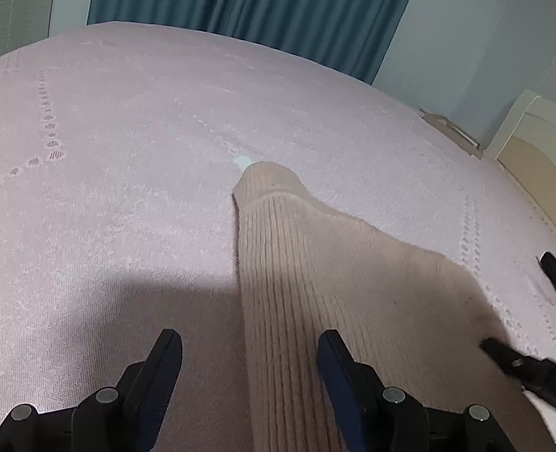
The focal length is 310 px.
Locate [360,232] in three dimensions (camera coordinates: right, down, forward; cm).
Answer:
(6.1, 0.4, 22.3)

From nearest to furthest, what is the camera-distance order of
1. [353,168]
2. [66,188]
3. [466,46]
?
[66,188] < [353,168] < [466,46]

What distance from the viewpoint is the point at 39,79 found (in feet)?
1.20

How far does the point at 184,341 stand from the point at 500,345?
0.727 feet

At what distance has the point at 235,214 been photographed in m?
0.26

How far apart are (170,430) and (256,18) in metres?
1.94

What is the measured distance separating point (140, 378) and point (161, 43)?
94.0 centimetres

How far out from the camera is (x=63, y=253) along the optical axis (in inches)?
6.55

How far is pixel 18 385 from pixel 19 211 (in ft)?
0.46

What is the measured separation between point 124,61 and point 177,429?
654mm

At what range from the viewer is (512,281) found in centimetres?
39.9

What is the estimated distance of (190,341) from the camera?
159 millimetres

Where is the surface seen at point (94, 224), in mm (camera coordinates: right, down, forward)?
(-133, -4, 195)

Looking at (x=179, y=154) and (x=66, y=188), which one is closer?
(x=66, y=188)

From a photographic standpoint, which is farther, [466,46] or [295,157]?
[466,46]

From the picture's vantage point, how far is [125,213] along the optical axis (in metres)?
0.21

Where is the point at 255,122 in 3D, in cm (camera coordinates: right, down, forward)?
(-3.1, -15.2, 43.1)

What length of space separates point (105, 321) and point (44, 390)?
55mm

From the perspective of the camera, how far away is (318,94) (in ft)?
2.39

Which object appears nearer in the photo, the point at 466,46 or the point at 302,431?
the point at 302,431

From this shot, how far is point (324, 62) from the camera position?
5.855ft

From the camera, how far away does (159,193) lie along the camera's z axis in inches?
9.62

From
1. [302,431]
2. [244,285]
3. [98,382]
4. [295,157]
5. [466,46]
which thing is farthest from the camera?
[466,46]
